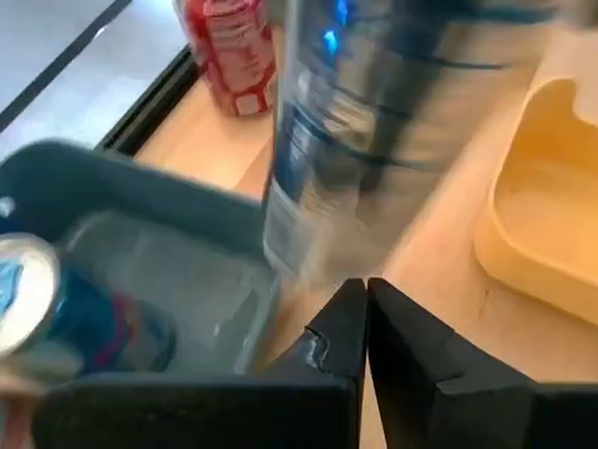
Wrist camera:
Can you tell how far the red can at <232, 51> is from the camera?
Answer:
30.3cm
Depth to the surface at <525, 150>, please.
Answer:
32.1cm
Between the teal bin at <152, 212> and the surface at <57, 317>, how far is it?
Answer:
15.0cm
